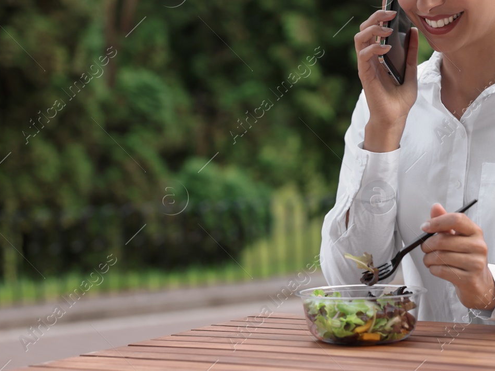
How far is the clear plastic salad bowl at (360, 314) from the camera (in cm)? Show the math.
Edges: (297, 293), (422, 293)
Physical size ~ 27.2 cm
Size in the image = 422 - 297 = 125 px
Focal length ~ 900 px
Depth = focal length * physical size / size in the image = 900 * 27.2 / 125 = 195.8 cm
